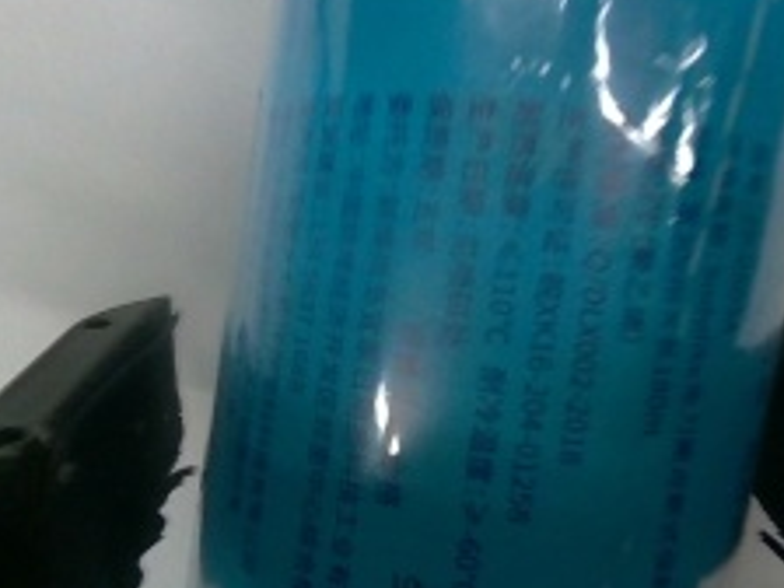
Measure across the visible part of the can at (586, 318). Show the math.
Real span: about 4.4 cm
Edges: (247, 272), (777, 345)
Span in the image = sqrt((777 - 247)^2 + (345 - 272)^2) = 535 px
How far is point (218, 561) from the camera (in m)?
0.066
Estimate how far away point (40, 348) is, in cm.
12.1
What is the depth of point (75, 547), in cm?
7.0
